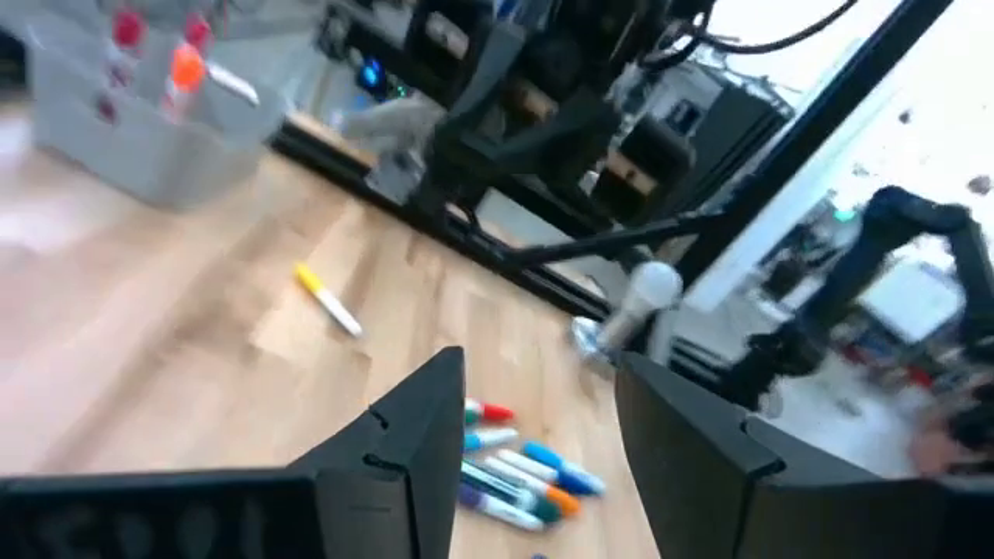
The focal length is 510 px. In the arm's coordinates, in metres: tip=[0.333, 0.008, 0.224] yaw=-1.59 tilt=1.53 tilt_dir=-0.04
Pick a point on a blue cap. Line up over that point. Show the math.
Blue cap: at (533, 449)
Spot straight below the gripper: below the image
Error right in the image ~ 0.136 m
Error up in the image ~ 0.253 m
Image right, in the arm's axes = (cos(yaw), sin(yaw)) = (cos(-1.59), sin(-1.59)) = (-0.019, -1.000)
Image up, in the arm's axes = (-sin(yaw), cos(yaw)) = (1.000, -0.019)
Move = error right * image right + error up * image up = 0.136 * (-0.019, -1.000) + 0.253 * (1.000, -0.019) = (0.250, -0.141) m
Target = tip + move = (0.333, 0.008) + (0.250, -0.141) = (0.583, -0.133) m
Distance to move = sqrt(0.250**2 + (-0.141)**2) = 0.287 m
Lined up already (within 0.02 m)? 0.287 >= 0.02, so no
